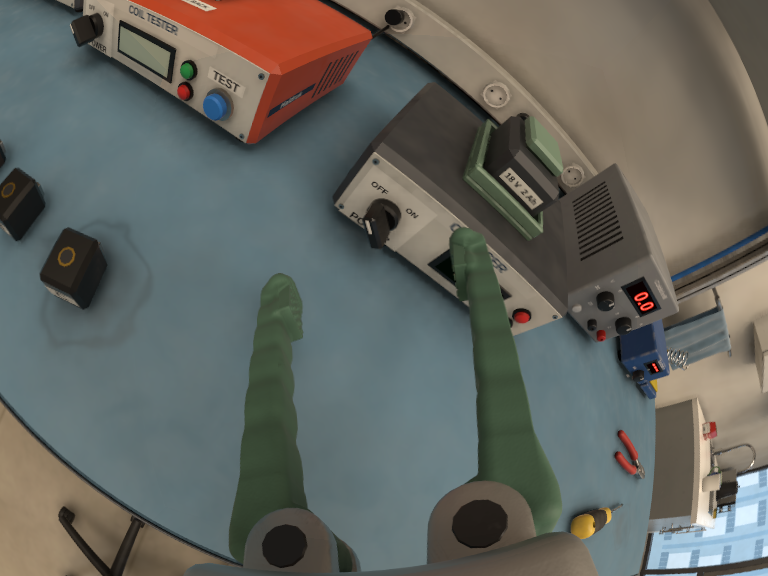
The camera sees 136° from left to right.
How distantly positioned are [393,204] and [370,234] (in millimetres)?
29

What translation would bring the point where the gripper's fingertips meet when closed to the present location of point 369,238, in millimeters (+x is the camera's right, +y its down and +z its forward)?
(-4, -25, 51)

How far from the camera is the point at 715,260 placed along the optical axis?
0.520m

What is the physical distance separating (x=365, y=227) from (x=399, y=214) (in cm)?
3.0

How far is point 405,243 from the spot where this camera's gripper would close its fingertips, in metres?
0.092

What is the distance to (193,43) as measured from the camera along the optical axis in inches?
6.38

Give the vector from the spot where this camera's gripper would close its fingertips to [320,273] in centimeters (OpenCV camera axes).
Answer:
(-4.2, -0.2, 6.6)

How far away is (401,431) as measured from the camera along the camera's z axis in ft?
0.732

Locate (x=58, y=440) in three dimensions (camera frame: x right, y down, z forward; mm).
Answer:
(-185, 87, 101)

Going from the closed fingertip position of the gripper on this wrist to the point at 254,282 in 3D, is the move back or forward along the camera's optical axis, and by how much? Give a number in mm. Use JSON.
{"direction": "forward", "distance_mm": 35}

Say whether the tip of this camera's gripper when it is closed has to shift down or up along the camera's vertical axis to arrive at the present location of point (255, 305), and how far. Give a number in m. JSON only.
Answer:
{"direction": "down", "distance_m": 0.021}

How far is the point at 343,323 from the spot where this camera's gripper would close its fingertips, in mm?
73

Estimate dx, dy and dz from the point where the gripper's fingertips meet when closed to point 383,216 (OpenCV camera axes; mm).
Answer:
(6, -41, 51)

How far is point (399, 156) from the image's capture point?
0.672ft

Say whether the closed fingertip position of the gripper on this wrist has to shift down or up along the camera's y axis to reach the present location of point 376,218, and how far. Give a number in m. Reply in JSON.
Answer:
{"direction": "up", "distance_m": 0.037}

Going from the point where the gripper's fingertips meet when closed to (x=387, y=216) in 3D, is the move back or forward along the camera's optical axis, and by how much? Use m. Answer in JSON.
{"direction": "forward", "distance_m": 0.055}

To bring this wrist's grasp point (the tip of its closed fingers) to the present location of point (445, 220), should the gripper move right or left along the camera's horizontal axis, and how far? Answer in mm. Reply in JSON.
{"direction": "right", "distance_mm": 50}

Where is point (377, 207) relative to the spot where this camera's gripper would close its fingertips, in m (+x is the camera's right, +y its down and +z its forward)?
(0.001, -0.046, 0.045)

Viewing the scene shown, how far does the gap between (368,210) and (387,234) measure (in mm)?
26

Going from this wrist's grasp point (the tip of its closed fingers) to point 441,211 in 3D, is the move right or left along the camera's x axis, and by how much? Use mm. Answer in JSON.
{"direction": "right", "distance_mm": 46}
